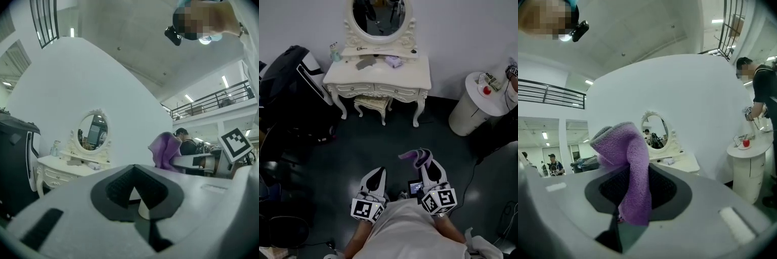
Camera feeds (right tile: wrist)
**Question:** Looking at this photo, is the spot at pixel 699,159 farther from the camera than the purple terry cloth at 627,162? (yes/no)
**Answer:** Yes

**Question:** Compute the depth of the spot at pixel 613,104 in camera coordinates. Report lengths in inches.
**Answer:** The depth of the spot at pixel 613,104 is 65.7 in.

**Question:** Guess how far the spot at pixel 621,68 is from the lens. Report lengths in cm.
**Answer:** The spot at pixel 621,68 sits 161.6 cm from the camera.

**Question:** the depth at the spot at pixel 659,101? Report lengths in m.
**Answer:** The spot at pixel 659,101 lies at roughly 1.219 m from the camera.

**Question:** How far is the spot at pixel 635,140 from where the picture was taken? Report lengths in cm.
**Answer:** The estimated depth of the spot at pixel 635,140 from the camera is 10.3 cm.

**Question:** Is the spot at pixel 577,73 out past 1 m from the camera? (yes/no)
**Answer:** Yes

